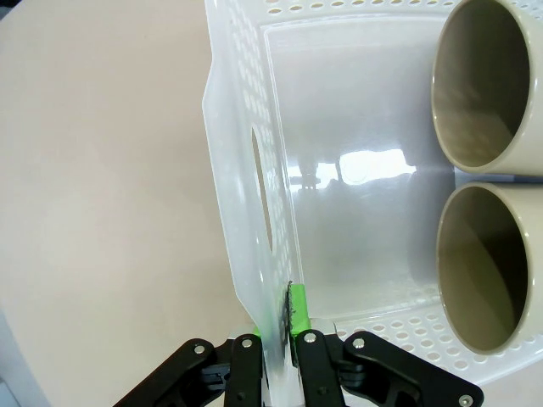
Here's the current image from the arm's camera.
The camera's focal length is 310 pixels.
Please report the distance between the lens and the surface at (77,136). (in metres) 0.22
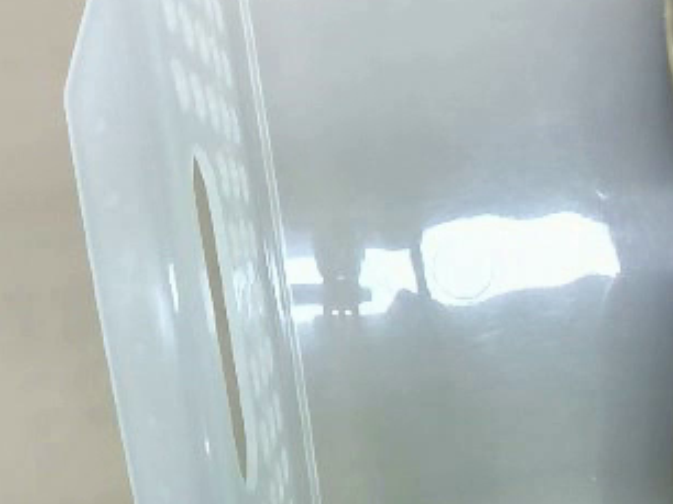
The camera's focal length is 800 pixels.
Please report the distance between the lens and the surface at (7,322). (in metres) 0.20
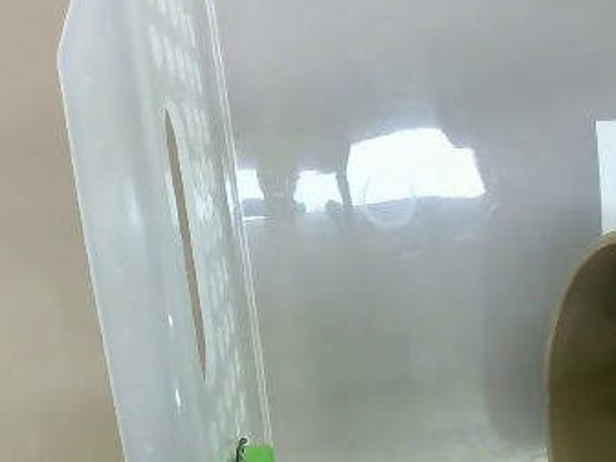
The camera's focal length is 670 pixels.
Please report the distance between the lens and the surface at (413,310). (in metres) 0.20
